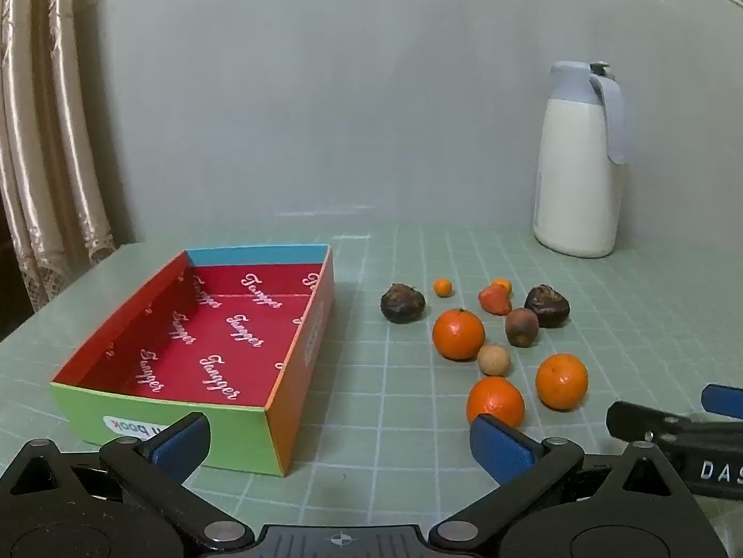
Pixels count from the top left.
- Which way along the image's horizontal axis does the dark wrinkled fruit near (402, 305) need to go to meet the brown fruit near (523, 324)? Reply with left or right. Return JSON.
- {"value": "right"}
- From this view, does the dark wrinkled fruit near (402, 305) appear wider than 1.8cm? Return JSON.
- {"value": true}
